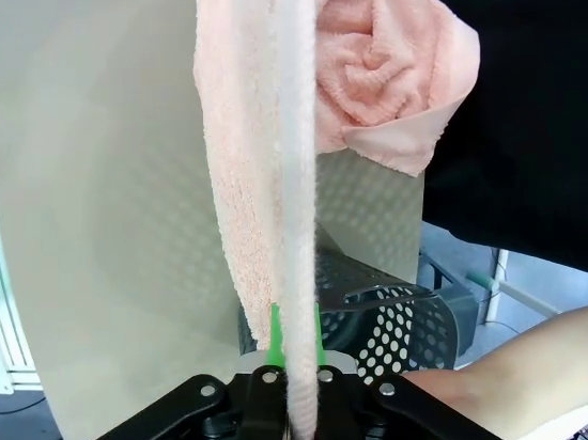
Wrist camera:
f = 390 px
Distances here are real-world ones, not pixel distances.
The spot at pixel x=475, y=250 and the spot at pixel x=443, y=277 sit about 441 mm from each other.
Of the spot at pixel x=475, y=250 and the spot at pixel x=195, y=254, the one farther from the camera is the spot at pixel x=475, y=250.
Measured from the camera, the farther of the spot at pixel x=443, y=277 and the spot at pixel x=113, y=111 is the spot at pixel x=443, y=277.
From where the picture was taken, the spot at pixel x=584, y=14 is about 278 mm away.
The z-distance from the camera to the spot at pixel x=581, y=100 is 304 mm.
